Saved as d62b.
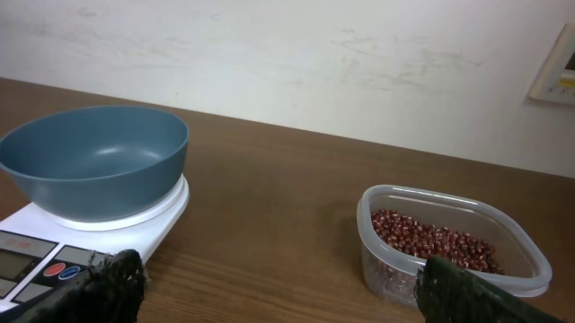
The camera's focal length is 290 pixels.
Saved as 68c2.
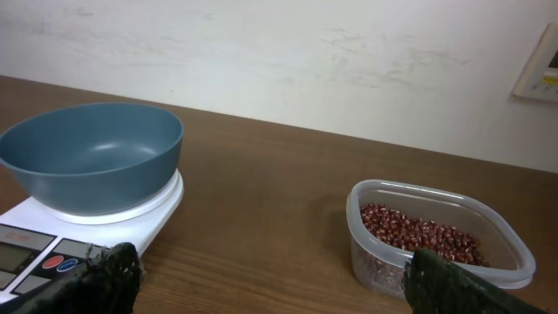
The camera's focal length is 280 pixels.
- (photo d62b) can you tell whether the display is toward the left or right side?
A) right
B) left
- B) left
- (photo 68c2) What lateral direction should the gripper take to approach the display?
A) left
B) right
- A) left
